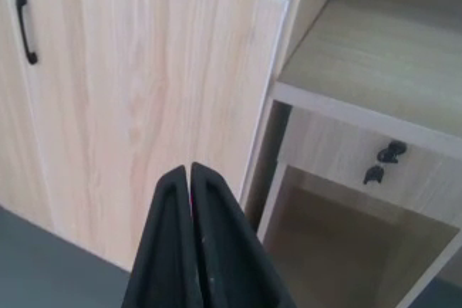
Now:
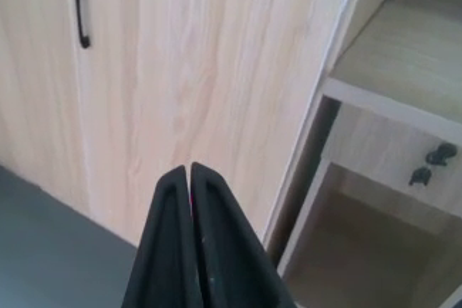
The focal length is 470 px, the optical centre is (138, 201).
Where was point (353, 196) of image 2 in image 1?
[315, 192]
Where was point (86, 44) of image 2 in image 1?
[33, 60]
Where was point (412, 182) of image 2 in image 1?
[367, 180]
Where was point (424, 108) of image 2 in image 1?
[371, 108]
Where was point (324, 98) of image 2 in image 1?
[275, 103]
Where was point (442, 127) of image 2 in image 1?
[391, 125]
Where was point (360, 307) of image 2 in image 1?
[329, 302]
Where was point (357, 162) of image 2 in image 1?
[313, 164]
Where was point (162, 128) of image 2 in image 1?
[118, 140]
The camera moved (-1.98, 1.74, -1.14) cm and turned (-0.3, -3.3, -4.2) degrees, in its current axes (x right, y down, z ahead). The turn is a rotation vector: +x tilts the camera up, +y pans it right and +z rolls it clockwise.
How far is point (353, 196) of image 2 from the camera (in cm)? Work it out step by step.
In image 1: (315, 192)
Lens distortion: small
With the camera's turn undone = (315, 192) rotated by (0.3, 3.3, 4.2) degrees = (347, 204)
Shift in y = 204 - 196 = 8 px, too small to triangulate
Estimated depth ≈ 104.3 cm
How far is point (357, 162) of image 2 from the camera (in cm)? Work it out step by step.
In image 1: (313, 164)
Lens distortion: small
With the camera's turn undone = (313, 164) rotated by (0.3, 3.3, 4.2) degrees = (347, 175)
Shift in y = 175 - 162 = 13 px
Pixels from centre = 175 - 201 = -26 px
Depth = (focal length · move down - pixels from centre · move ahead) / shift = (470 · 1.74 - (-26) · (-1.14)) / 13 = (817.8 - 29.64) / 13 = 788.16 / 13 = 60.6 cm
